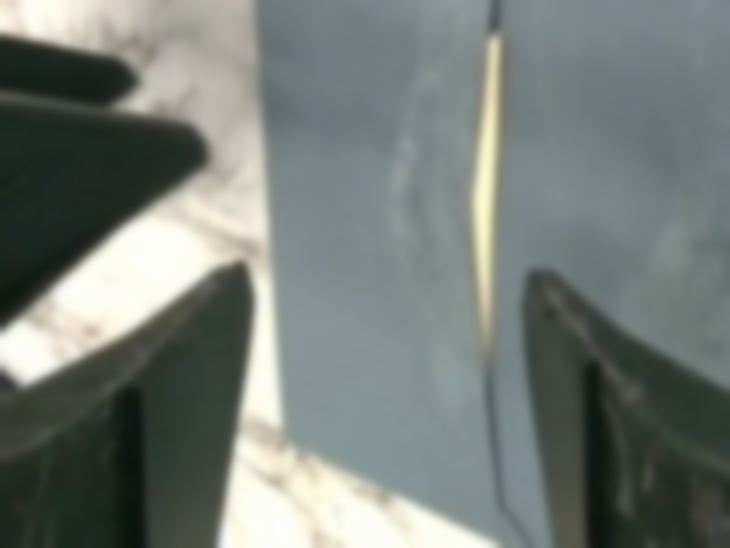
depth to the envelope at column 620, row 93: 19 centimetres
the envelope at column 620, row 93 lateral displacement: Right: 5 centimetres
